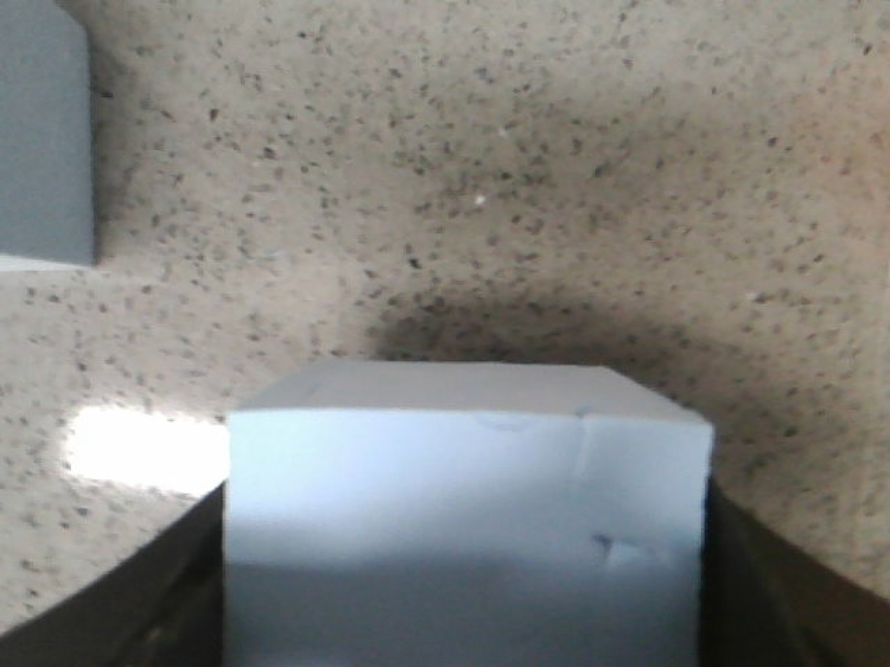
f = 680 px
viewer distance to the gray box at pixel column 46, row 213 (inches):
6
